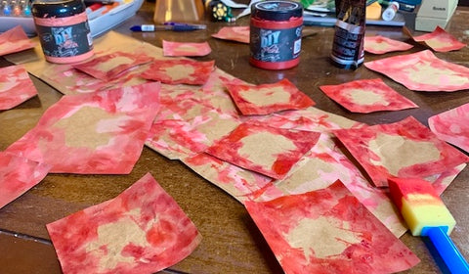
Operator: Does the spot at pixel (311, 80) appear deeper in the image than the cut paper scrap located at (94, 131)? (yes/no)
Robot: Yes.
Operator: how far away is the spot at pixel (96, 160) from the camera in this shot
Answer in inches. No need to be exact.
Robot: 21 inches.
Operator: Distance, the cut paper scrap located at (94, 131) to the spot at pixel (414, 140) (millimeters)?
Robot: 271 millimeters.
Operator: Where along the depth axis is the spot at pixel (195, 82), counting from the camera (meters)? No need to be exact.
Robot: 0.66 meters.
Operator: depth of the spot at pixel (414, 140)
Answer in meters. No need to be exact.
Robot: 0.54 meters.
